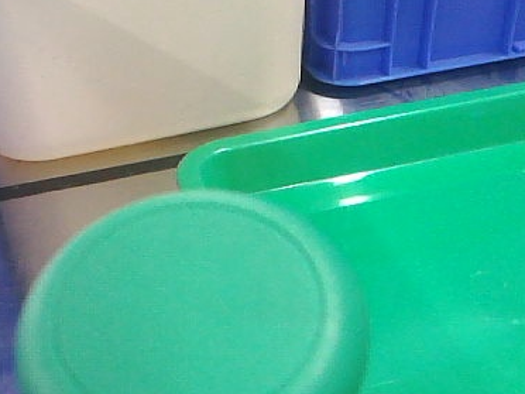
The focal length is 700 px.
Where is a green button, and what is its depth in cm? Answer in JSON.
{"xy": [195, 335], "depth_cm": 7.1}
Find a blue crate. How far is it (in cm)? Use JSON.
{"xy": [383, 21], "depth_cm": 47.5}
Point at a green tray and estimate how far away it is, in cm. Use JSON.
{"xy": [513, 222], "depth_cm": 36.6}
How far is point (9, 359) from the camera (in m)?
0.32
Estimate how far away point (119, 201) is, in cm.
41.5
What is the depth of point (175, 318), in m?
0.07
